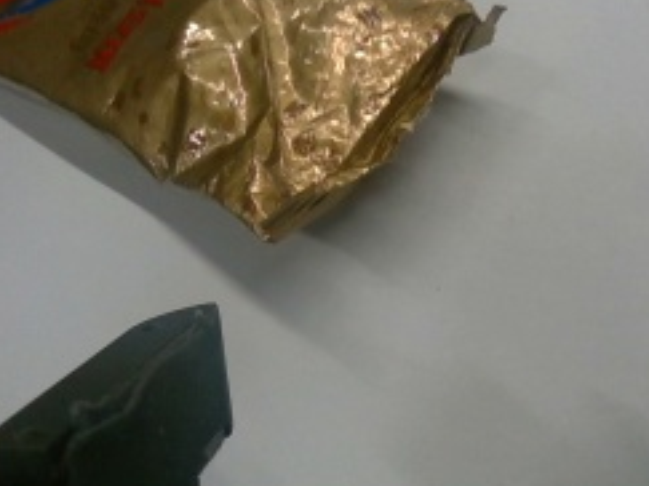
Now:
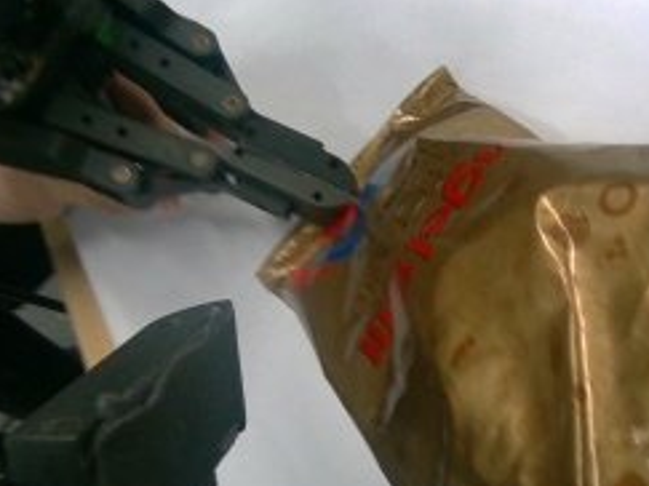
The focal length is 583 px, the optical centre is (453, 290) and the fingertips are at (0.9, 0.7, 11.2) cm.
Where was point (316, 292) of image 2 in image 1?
[6, 39]
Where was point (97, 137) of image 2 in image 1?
out of view
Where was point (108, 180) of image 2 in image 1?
out of view
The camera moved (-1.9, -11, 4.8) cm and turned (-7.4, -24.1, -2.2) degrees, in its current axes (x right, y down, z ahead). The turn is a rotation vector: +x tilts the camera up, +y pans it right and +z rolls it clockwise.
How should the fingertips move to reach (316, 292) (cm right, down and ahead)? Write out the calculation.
Match in image 1: (6, 39)
Lens distortion: small
Corrected for the turn = (6, 39) rotated by (7.4, 24.1, 2.2) degrees = (309, -8)
Disparity in y = -8 − 292 = -300 px
Pixels from centre = -8 − 290 = -298 px
Depth = (focal length × move down − pixels from centre × move ahead) / disparity = (583 × (-11) − (-298) × 4.8) / (-300) = (-6413 − (-1430.4)) / (-300) = -4982.6 / (-300) = 16.6 cm
Right of the camera = (x − centre x) × depth / focal length = (316 − 453) × 16.6 / 583 = -3.9 cm
Down from the camera = (y − centre y) × depth / focal length = (292 − 290) × 16.6 / 583 = 0.1 cm
Offset = (right, down, depth) − fingertips = (-3.9, 0.1, 16.6) − (0.9, 0.7, 11.2) = (-4.8, -0.6, 5.4) cm
Between the fingers? no
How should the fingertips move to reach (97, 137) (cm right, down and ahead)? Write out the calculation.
Match in image 1: out of view, so can't triangulate
Depth by eye ≈ 16.6 cm
Right of the camera = (x − centre x) × depth / focal length = (97 − 453) × 16.6 / 583 = -10.1 cm
Down from the camera = (y − centre y) × depth / focal length = (137 − 290) × 16.6 / 583 = -4.4 cm
Offset = (right, down, depth) − fingertips = (-10.1, -4.4, 16.6) − (0.9, 0.7, 11.2) = (-11.0, -5.1, 5.4) cm
Between the fingers? no
